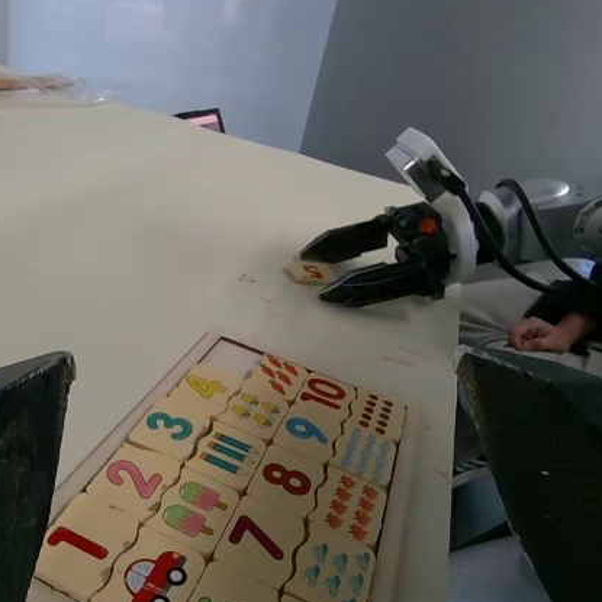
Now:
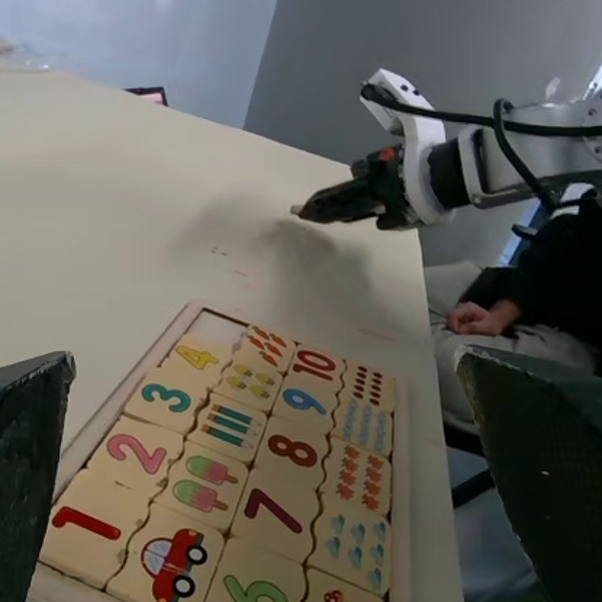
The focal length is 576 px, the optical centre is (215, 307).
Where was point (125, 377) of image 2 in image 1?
[134, 407]
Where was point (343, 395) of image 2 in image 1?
[348, 424]
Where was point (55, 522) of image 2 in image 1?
[50, 541]
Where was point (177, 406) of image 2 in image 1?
[179, 434]
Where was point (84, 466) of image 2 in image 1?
[84, 490]
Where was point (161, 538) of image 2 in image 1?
[145, 559]
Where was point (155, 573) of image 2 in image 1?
[135, 592]
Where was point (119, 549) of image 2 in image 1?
[105, 567]
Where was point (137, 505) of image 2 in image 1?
[127, 528]
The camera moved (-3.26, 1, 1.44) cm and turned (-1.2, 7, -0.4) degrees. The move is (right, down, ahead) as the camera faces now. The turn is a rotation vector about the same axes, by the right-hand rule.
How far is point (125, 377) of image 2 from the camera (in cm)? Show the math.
Match in image 1: (134, 407)
Lens distortion: small
Corrected for the turn = (134, 407) rotated by (1.2, -7, 0.4) degrees = (60, 396)
Disparity in x = 60 - 125 = -65 px
Pixels from centre = 60 - 215 = -155 px
Depth = (focal length * move right - pixels from centre * move ahead) / disparity = (576 * (-3.26) - (-155) * 1.44) / (-65) = (-1877.76 - (-223.2)) / (-65) = -1654.56 / (-65) = 25.5 cm
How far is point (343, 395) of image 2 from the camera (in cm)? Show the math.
Match in image 1: (348, 424)
Lens distortion: small
Corrected for the turn = (348, 424) rotated by (1.2, -7, 0.4) degrees = (274, 410)
Disparity in x = 274 - 343 = -69 px
Pixels from centre = 274 - 215 = 59 px
Depth = (focal length * move right - pixels from centre * move ahead) / disparity = (576 * (-3.26) - 59 * 1.44) / (-69) = (-1877.76 - 84.96) / (-69) = -1962.72 / (-69) = 28.4 cm
